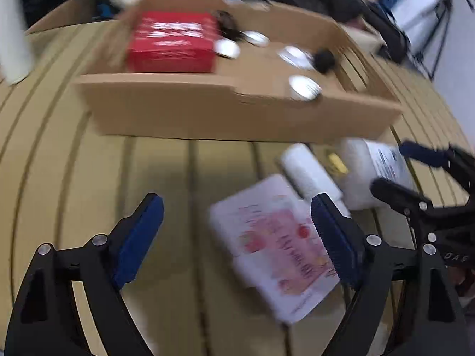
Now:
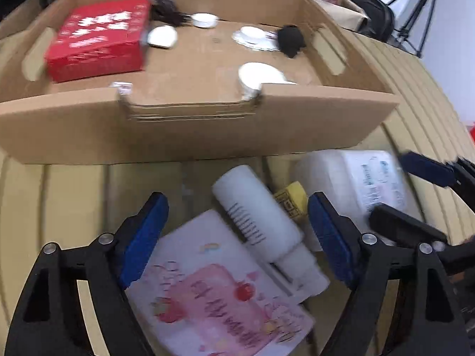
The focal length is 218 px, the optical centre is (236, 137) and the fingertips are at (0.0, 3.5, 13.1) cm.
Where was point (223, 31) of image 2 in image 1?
[271, 49]
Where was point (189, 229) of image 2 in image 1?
[265, 184]
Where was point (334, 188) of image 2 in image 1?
[361, 163]
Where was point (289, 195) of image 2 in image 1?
[332, 165]
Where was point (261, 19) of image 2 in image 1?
[301, 41]
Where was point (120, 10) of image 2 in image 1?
[190, 21]
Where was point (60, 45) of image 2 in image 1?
[143, 41]
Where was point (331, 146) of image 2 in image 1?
[358, 135]
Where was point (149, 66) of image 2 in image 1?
[218, 70]
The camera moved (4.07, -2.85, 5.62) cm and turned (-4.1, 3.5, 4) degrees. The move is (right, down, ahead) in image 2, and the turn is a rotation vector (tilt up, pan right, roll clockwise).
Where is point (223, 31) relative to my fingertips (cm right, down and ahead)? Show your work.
In image 1: (271, 49)
Lens distortion: too large to triangulate
Estimated depth ≈ 24.7 cm
Right of the camera ≈ -1.6 cm
Down from the camera ≈ -13.1 cm
Offset = (right, down, depth) - fingertips = (-1.6, -13.1, 24.7) - (0.0, 3.5, 13.1) = (-1.6, -16.6, 11.6) cm
Is that point where the fingertips would close? no
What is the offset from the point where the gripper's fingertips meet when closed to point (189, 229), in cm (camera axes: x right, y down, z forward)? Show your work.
In image 1: (265, 184)
Lens distortion: too large to triangulate
Estimated depth ≈ 11.2 cm
Right of the camera ≈ -2.6 cm
Down from the camera ≈ 5.1 cm
Offset = (right, down, depth) - fingertips = (-2.6, 5.1, 11.2) - (0.0, 3.5, 13.1) = (-2.6, 1.6, -1.9) cm
Is that point where the fingertips would close? maybe
